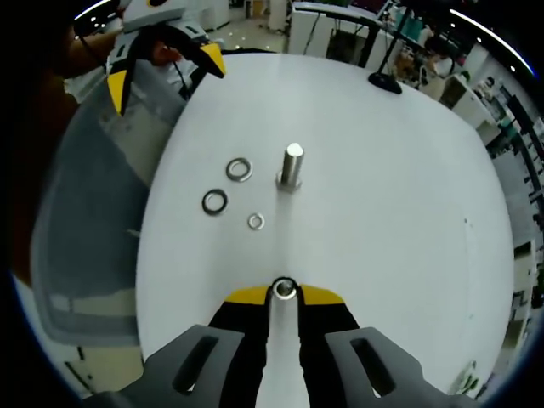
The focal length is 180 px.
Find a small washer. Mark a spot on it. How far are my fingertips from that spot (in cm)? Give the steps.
Where the fingertips would meet: pixel (284, 289), depth ≈ 12.5 cm
Small washer: pixel (240, 161), depth ≈ 23.2 cm
Forward = object depth - fingertip depth = 23.2 - 12.5 = 10.7 cm
Right of the fingertips ≈ -5.5 cm
Down from the fingertips ≈ -12.4 cm
Total distance = √(forward² + right² + down²) = √(10.7² + (-5.5)² + (-12.4)²) = 17.3 cm
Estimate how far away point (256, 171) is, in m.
0.23
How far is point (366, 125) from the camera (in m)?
0.28
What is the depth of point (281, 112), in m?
0.27
